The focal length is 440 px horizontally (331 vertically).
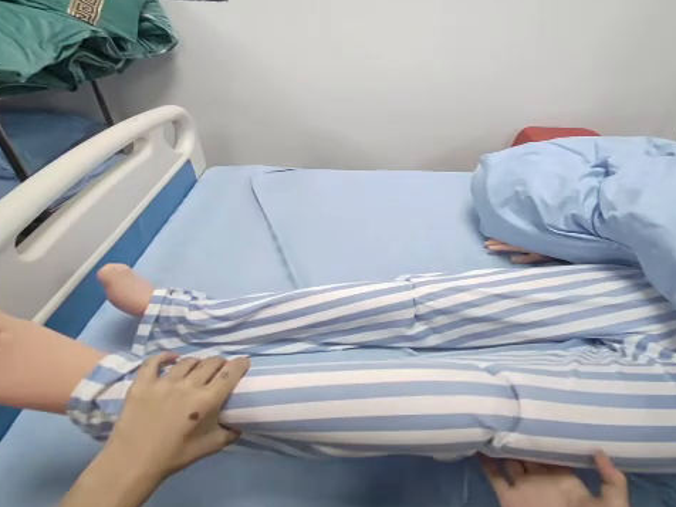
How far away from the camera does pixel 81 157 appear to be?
64.7cm

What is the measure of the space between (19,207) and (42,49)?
2.092ft

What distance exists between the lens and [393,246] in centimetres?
90.1

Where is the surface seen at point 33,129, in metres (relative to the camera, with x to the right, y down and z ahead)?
(-0.961, -0.535, 1.418)

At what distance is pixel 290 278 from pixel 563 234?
0.491 meters

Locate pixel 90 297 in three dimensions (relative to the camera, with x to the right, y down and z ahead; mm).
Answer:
(-361, 73, 721)

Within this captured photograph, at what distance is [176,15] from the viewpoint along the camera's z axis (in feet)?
3.981

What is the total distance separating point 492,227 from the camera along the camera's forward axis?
2.915 ft

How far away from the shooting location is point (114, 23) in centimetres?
98.2

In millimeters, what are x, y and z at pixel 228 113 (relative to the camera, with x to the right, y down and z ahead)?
(-359, -623, 1412)

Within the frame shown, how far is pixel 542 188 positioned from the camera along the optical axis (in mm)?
723

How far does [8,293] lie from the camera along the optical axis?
1.820ft

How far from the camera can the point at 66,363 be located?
0.430m

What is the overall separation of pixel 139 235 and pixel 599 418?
2.521 feet

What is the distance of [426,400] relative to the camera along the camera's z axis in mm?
419

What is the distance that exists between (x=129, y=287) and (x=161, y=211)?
359 millimetres
